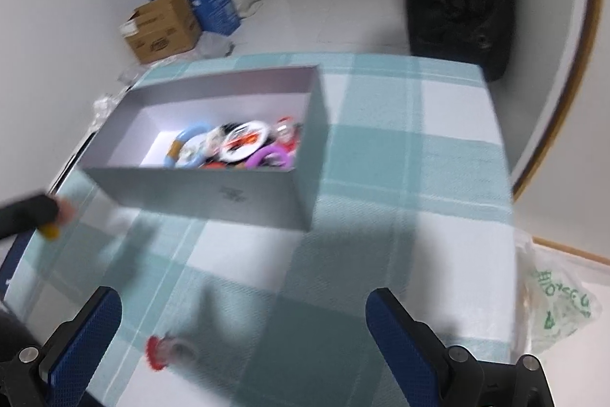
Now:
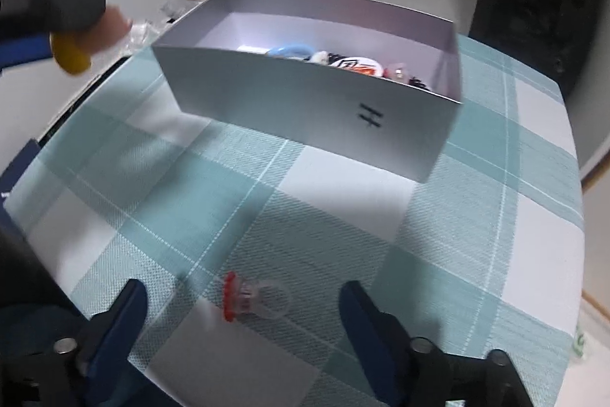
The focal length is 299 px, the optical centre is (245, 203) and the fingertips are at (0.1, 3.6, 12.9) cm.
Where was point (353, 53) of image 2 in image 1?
[245, 118]
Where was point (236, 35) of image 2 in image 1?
[153, 125]
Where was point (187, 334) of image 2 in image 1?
[135, 383]
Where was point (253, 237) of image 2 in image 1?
[172, 305]
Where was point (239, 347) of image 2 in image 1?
[170, 389]
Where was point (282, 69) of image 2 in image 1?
[164, 175]
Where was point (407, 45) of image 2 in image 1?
[285, 98]
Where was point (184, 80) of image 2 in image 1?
[109, 187]
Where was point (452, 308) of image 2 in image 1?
[337, 340]
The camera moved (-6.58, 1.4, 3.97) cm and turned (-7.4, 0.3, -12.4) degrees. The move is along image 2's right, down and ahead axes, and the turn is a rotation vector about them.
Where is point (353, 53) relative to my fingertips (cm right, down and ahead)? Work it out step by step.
In image 1: (245, 118)
Lens distortion: too large to triangulate
Depth by eye ≈ 20.0 cm
Right of the camera ≈ 8.4 cm
Down from the camera ≈ -11.7 cm
Offset = (right, down, depth) − fingertips = (8.4, -11.7, 20.0) − (0.1, 3.6, 12.9) = (8.3, -15.3, 7.1) cm
Is that point where the fingertips would close? no
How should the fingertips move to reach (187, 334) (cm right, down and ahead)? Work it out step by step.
In image 1: (135, 383)
Lens distortion: too large to triangulate
Depth by eye ≈ 13.7 cm
Right of the camera ≈ -2.9 cm
Down from the camera ≈ 6.5 cm
Offset = (right, down, depth) − fingertips = (-2.9, 6.5, 13.7) − (0.1, 3.6, 12.9) = (-3.0, 2.9, 0.8) cm
Is that point where the fingertips would close? no
